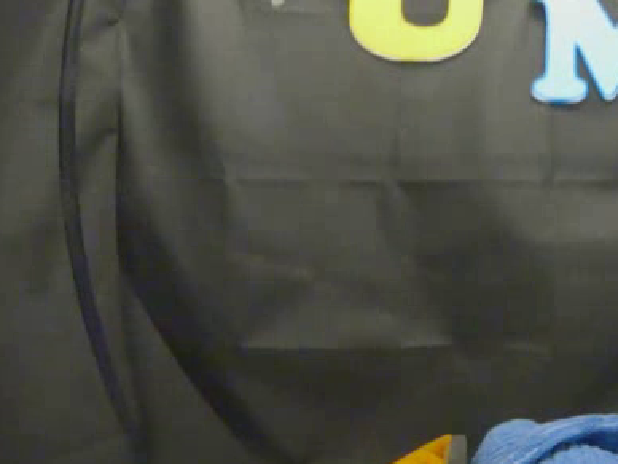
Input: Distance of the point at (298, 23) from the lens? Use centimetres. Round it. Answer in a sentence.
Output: From where the picture was taken, the point at (298, 23) is about 95 centimetres away.
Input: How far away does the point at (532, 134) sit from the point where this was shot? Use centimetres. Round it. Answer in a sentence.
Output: The point at (532, 134) lies at roughly 93 centimetres from the camera.
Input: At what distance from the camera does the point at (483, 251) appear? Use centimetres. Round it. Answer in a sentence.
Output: From the viewpoint of this photo, the point at (483, 251) is 100 centimetres away.
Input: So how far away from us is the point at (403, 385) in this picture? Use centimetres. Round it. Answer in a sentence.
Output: The distance between the lens and the point at (403, 385) is 111 centimetres.
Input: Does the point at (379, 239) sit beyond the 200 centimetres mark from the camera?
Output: no
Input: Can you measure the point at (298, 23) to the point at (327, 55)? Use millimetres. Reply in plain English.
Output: Straight-line distance, the point at (298, 23) to the point at (327, 55): 97 millimetres.
